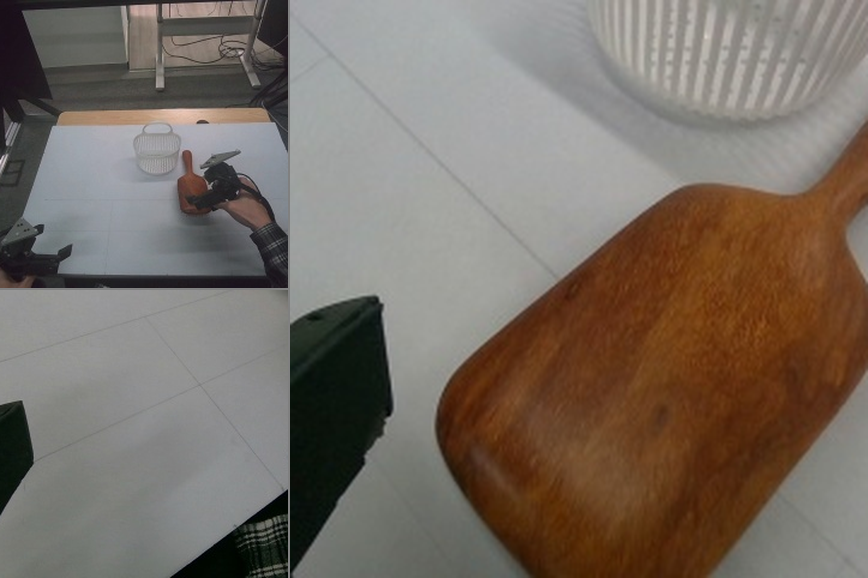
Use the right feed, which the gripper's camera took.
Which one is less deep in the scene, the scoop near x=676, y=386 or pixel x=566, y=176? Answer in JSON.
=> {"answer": "scoop near x=676, y=386"}
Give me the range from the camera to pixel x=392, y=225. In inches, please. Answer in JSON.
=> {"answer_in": 8.7}
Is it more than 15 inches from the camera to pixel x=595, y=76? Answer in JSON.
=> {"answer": false}
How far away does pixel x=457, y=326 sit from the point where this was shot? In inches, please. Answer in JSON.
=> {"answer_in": 7.9}
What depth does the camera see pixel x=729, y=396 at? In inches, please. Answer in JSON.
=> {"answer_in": 5.3}
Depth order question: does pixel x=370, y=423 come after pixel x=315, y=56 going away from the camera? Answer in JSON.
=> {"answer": false}
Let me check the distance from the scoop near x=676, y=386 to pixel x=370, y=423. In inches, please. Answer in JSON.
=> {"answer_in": 3.0}
